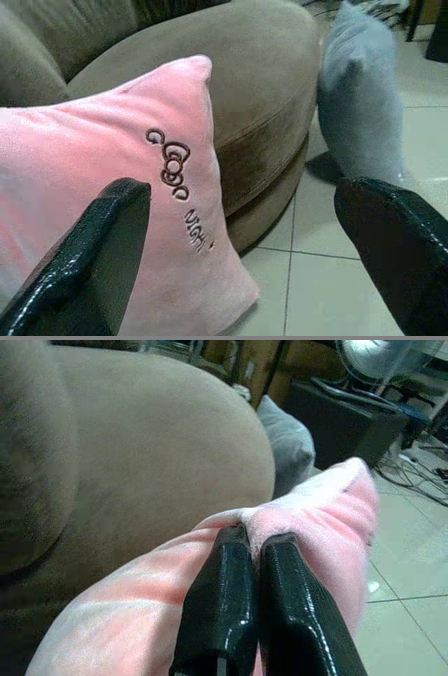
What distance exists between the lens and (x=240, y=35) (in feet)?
1.604

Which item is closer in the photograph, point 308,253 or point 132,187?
point 132,187

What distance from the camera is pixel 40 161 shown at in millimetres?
199

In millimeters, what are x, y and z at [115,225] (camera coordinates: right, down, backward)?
(-26, 14, -70)

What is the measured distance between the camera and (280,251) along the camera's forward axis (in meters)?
0.617

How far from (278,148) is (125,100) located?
0.291 metres

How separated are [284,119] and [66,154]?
1.041ft

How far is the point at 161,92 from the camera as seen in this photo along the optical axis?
22.7cm

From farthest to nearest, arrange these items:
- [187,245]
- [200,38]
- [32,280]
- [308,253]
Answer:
[308,253] → [200,38] → [187,245] → [32,280]

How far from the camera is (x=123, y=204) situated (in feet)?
0.253

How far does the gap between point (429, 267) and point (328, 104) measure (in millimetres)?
507

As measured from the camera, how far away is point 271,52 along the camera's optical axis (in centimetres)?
45.7

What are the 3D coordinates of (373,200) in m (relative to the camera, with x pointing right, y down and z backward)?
(0.044, 0.010, -0.083)

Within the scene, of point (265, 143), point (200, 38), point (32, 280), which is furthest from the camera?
point (200, 38)

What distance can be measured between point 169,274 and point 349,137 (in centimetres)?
42.9

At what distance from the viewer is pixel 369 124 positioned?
514mm

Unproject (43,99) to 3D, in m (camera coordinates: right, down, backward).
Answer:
(-0.222, -0.084, -0.354)

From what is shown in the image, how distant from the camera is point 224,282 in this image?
0.363 meters

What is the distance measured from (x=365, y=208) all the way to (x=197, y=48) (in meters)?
0.451

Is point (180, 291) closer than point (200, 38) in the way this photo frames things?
Yes

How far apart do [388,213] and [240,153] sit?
32.2 cm

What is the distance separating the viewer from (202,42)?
0.490m

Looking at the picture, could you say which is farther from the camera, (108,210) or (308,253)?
(308,253)
